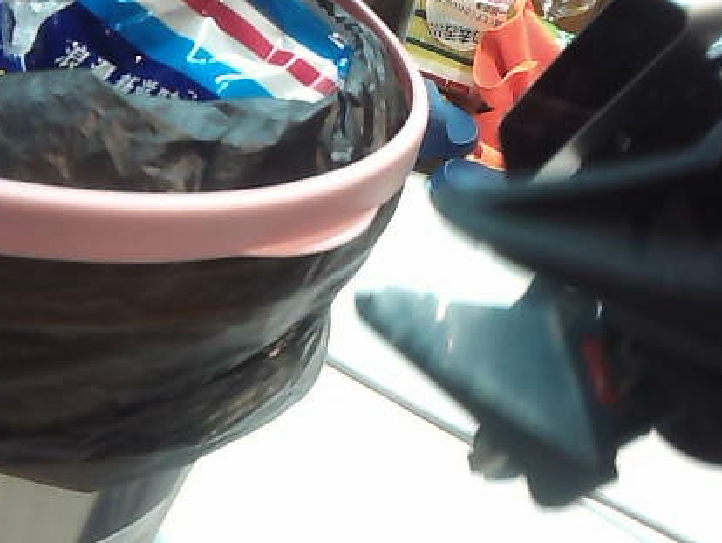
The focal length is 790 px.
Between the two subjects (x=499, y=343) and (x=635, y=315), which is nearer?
(x=635, y=315)

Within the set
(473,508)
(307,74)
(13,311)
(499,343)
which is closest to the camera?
(13,311)

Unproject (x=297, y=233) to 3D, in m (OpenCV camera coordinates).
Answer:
(-0.015, -0.009, 0.187)

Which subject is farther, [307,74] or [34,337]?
[307,74]

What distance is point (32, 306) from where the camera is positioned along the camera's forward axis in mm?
168

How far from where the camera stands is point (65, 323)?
173mm

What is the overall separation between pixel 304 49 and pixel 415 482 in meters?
0.339

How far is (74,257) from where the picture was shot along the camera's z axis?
0.159m

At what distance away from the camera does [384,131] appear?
23.6cm

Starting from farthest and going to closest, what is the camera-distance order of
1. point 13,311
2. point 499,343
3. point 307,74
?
point 307,74 → point 499,343 → point 13,311

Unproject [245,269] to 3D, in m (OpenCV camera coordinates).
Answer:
(-0.027, 0.000, 0.184)

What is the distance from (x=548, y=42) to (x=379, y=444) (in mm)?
552

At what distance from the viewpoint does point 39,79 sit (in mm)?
170

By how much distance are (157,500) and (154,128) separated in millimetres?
181

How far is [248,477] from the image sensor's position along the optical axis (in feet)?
1.516

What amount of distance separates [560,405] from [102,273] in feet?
0.405

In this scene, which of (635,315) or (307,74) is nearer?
(635,315)

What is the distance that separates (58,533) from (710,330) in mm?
216

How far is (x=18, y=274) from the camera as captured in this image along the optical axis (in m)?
0.162

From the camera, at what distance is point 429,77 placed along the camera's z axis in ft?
2.913

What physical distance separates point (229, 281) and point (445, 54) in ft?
2.498

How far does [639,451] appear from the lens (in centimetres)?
62.0

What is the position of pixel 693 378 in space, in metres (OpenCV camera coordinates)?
(0.083, 0.027, 0.205)
